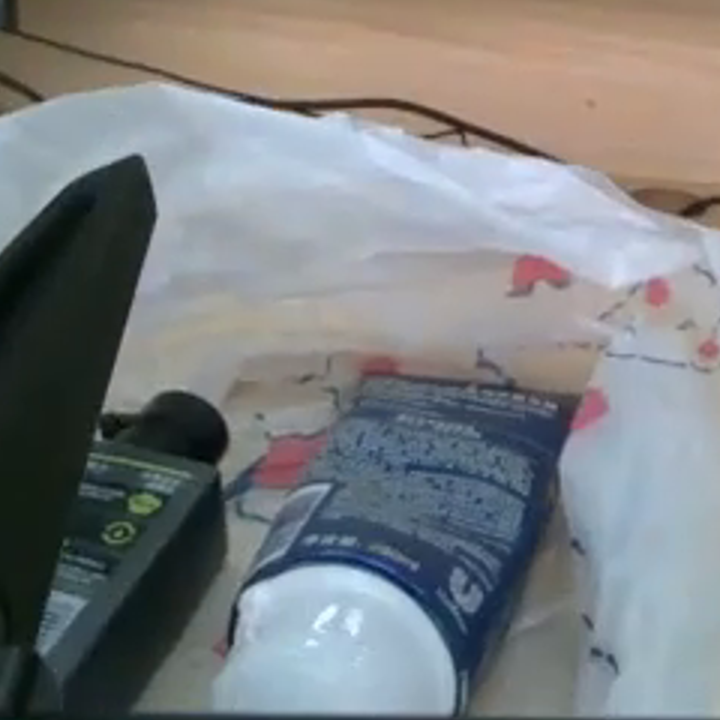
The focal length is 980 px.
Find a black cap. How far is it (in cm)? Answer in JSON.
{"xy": [181, 430], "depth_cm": 31.0}
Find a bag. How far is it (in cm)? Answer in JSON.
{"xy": [367, 250], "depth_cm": 36.9}
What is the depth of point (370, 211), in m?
0.359
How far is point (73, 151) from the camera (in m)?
0.291
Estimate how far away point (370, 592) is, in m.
0.220
